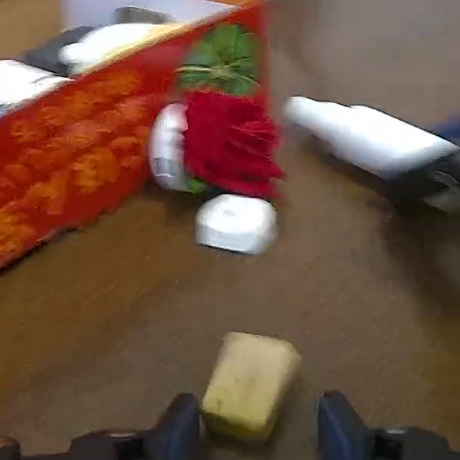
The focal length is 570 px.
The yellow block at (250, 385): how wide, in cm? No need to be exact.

2 cm.

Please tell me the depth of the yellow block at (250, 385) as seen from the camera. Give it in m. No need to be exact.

0.16 m.

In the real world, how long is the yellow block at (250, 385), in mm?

34 mm.

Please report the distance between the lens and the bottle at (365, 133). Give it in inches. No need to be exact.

10 in.

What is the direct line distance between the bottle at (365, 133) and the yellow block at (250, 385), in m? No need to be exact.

0.13 m.

